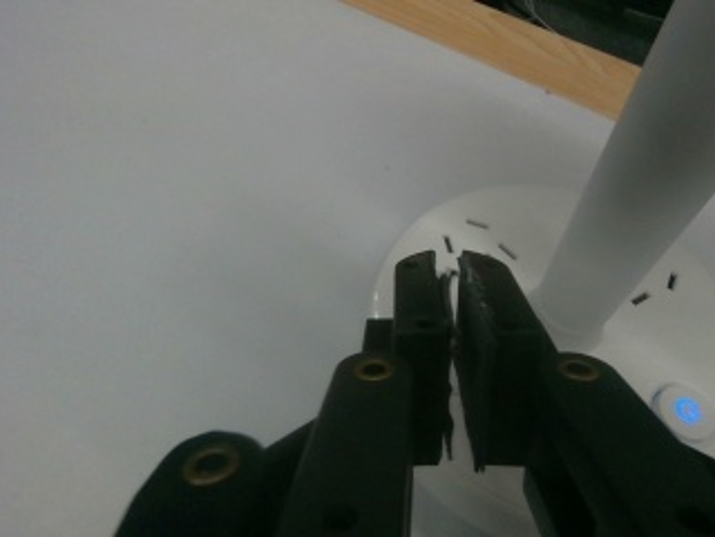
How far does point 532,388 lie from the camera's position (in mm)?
70

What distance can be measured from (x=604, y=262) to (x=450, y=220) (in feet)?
0.21

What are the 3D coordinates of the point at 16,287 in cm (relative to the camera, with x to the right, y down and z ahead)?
(-12.2, 0.7, 18.5)

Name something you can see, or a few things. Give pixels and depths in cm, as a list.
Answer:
- glowing blue button (684, 408): 12.2 cm
- white stem (698, 121): 7.2 cm

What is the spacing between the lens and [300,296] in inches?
7.15

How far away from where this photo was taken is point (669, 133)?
7.6cm

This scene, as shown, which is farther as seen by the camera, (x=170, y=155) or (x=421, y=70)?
(x=421, y=70)

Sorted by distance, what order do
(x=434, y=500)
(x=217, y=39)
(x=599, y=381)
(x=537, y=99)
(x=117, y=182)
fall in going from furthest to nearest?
1. (x=217, y=39)
2. (x=537, y=99)
3. (x=117, y=182)
4. (x=434, y=500)
5. (x=599, y=381)

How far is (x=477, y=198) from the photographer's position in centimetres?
16.9

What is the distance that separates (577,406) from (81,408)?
153 mm

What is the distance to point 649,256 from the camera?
100 millimetres

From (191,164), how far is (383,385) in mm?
187

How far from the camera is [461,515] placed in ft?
0.42

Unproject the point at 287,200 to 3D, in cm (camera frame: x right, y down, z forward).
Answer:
(-2.9, -2.9, 20.9)

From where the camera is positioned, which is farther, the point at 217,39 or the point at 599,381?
the point at 217,39

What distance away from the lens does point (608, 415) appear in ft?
0.19

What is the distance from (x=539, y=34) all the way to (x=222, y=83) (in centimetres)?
21.9

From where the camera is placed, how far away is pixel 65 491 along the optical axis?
0.14 m
